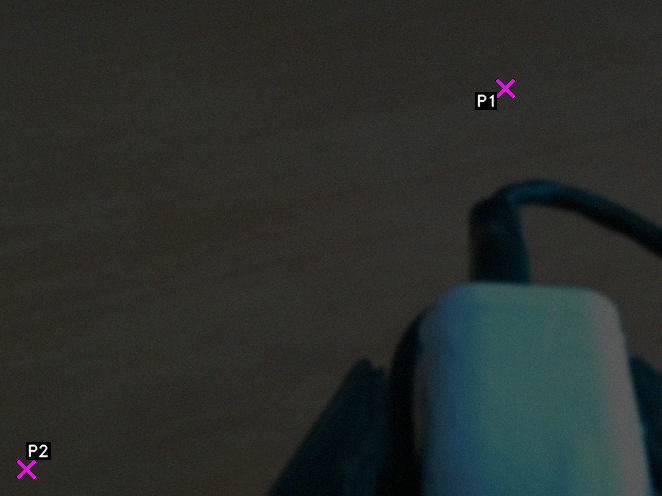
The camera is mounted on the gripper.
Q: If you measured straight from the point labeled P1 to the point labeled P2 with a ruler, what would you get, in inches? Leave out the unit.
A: 7
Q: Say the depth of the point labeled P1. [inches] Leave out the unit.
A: 10
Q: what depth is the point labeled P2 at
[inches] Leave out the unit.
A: 6
